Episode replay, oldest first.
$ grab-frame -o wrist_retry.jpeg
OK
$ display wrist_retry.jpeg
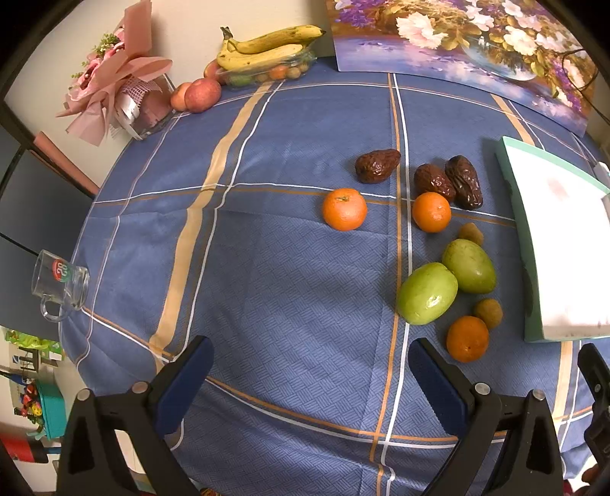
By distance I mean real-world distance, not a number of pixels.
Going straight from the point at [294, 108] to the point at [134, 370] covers 41.2 centimetres.
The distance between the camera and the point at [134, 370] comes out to 20.3 centimetres.
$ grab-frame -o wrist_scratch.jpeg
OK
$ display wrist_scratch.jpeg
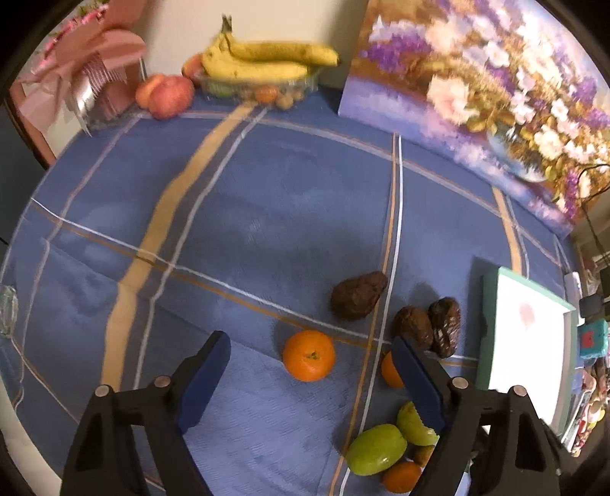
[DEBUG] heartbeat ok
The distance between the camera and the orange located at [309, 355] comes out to 15.3 centimetres.
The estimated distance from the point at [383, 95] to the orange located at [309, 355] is 33.6 centimetres.
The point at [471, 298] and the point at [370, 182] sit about 17.5 centimetres from each other.
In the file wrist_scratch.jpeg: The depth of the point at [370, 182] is 24.7 centimetres.
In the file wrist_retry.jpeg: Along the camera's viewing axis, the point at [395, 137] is 23.1 centimetres out.
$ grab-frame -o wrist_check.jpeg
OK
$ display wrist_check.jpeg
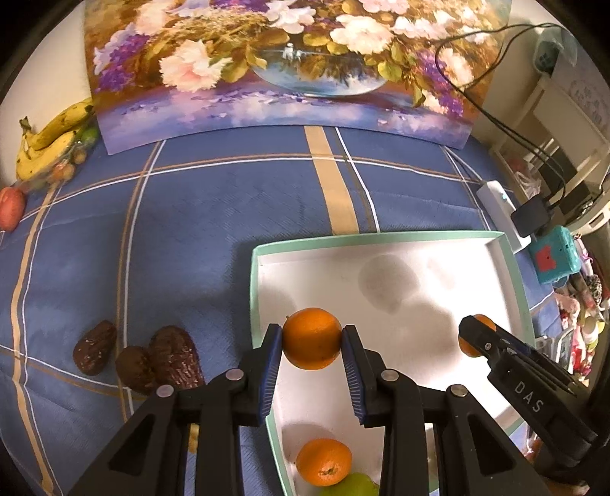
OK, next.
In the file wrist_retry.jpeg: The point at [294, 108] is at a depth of 28.4 centimetres.
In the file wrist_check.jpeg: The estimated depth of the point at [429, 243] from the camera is 20.6 centimetres.
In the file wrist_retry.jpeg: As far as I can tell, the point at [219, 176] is 26.5 centimetres from the camera.
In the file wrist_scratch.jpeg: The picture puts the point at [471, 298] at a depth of 21.5 centimetres.
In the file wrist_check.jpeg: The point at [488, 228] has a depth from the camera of 26.1 centimetres.
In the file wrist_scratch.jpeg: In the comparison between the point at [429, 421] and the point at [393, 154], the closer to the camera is the point at [429, 421].
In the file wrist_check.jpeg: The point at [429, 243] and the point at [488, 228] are 15.7 centimetres apart.
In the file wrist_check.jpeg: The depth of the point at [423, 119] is 27.5 centimetres.
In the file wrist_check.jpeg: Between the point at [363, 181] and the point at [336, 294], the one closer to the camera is the point at [336, 294].
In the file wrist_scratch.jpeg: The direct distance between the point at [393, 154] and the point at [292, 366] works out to 28.1 centimetres.
